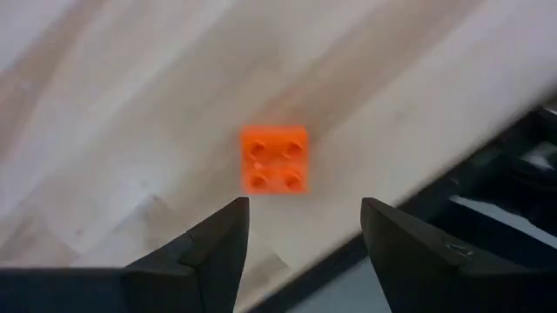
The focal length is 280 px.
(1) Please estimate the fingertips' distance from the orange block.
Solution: Right now, the orange block is 1.4 in from the gripper tips.
